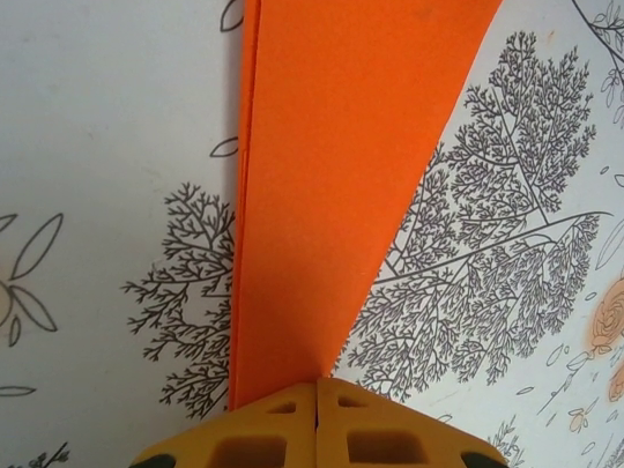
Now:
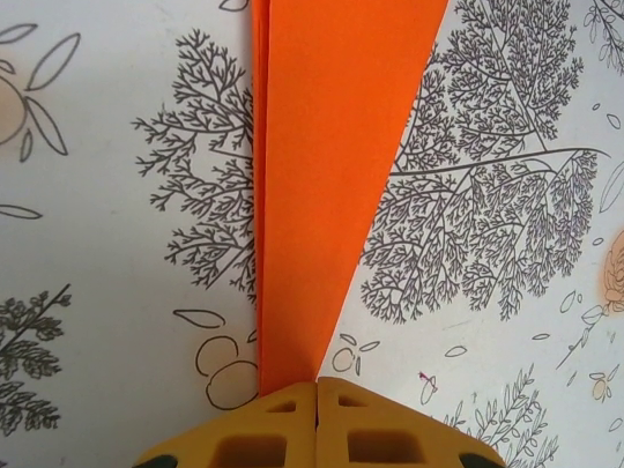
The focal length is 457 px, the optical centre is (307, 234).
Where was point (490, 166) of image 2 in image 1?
[489, 251]
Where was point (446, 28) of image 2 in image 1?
[454, 125]
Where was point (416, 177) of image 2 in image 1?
[412, 277]
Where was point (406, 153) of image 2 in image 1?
[403, 257]
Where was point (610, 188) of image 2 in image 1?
[609, 245]
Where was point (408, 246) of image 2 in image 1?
[400, 341]
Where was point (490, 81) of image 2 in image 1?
[496, 169]
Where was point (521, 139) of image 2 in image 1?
[523, 218]
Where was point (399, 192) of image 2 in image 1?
[394, 295]
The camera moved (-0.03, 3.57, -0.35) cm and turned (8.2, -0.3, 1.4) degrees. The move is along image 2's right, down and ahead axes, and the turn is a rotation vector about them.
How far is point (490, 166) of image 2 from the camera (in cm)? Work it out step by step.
Match in image 1: (489, 251)
Lens distortion: small
Corrected for the turn = (489, 251) rotated by (-8.2, 0.3, -1.4) degrees = (496, 313)
Disparity in y = 313 - 166 = 147 px
Pixels from centre = 313 - 234 = 79 px
Depth = (focal length · move down - pixels from centre · move ahead) / disparity = (457 · 3.57 - 79 · (-0.35)) / 147 = (1631.49 - (-27.65)) / 147 = 1659.14 / 147 = 11.3 cm
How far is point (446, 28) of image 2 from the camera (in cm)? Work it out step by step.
Match in image 1: (454, 125)
Lens distortion: small
Corrected for the turn = (454, 125) rotated by (-8.2, 0.3, -1.4) degrees = (451, 189)
Disparity in y = 189 - 28 = 161 px
Pixels from centre = 189 - 234 = -45 px
Depth = (focal length · move down - pixels from centre · move ahead) / disparity = (457 · 3.57 - (-45) · (-0.35)) / 161 = (1631.49 - 15.75) / 161 = 1615.74 / 161 = 10.0 cm
